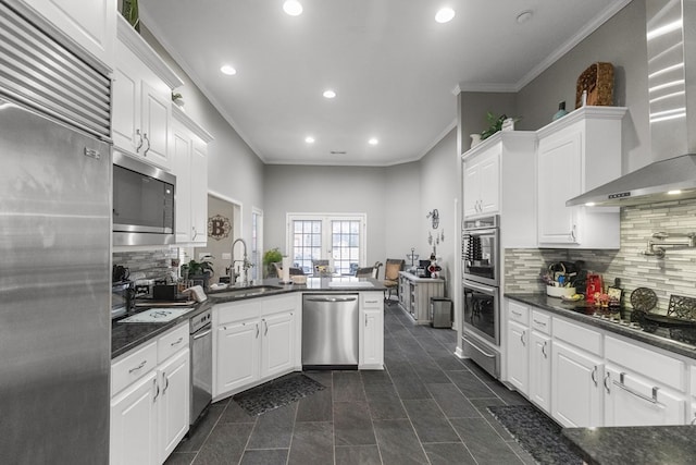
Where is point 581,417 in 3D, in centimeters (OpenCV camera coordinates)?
(158, 125, 218)

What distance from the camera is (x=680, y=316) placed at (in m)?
2.03

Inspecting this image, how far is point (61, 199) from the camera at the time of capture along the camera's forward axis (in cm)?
103

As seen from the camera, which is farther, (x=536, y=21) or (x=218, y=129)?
(x=218, y=129)

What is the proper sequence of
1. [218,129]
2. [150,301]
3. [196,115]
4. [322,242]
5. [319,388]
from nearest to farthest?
[150,301]
[319,388]
[196,115]
[218,129]
[322,242]

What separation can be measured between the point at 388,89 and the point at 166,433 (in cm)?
406

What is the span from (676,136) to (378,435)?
2690mm

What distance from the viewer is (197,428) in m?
2.43

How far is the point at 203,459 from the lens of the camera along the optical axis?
6.88 ft

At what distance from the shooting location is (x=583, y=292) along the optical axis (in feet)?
9.69

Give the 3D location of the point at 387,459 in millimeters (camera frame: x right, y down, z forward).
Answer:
(262, 1491, 2123)

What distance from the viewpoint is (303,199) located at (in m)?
7.87

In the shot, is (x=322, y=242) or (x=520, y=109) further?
(x=322, y=242)

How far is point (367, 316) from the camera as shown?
3561 millimetres

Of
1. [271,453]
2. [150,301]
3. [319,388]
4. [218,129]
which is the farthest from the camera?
[218,129]

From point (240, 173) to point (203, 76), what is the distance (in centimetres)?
203

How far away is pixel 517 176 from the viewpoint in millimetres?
3141

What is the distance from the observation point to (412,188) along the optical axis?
7566 mm

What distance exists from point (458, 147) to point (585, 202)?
204cm

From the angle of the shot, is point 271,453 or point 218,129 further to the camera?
point 218,129

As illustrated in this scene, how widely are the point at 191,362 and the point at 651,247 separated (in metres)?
3.39

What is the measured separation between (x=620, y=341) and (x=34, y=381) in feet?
8.94

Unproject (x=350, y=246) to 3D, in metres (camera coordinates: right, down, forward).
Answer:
(0.07, 0.35, 7.99)
